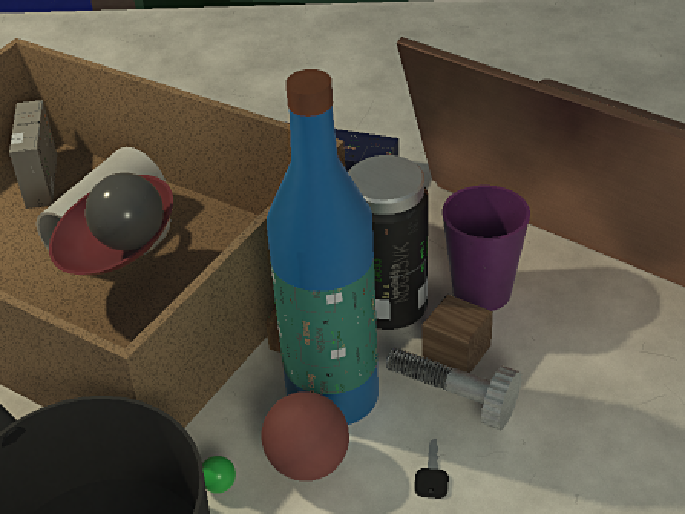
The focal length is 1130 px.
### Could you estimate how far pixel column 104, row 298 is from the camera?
1026 millimeters

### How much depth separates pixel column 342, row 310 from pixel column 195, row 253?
244 millimeters

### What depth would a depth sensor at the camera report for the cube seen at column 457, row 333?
919 millimeters

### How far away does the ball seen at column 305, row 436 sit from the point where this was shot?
824 millimeters

